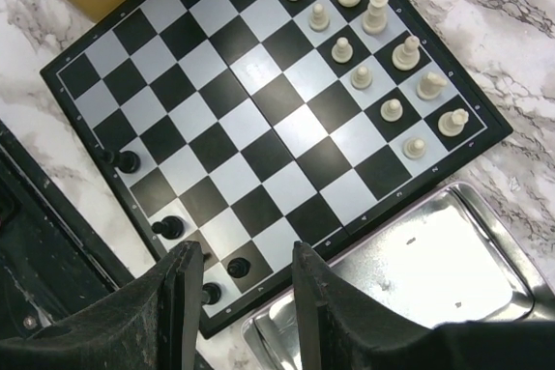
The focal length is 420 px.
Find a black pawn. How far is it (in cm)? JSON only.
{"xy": [168, 228], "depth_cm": 33.3}
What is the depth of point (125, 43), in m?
0.362
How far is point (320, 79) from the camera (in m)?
0.329
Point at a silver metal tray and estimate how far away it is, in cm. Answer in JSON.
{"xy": [441, 265], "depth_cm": 31.8}
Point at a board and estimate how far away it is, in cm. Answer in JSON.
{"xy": [202, 84], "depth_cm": 34.6}
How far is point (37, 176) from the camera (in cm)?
39.3
